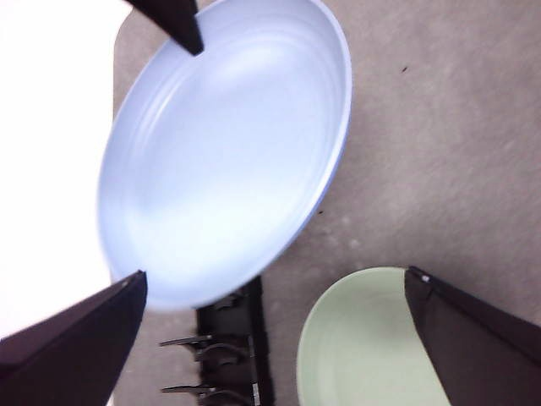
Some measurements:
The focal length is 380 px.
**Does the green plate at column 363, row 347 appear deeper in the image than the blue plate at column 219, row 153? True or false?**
True.

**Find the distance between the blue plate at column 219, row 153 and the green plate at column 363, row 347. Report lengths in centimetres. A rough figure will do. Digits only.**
23

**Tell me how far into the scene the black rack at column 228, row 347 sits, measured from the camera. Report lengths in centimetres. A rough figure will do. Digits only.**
45

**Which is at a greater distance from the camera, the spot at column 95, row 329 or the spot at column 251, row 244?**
spot at column 251, row 244

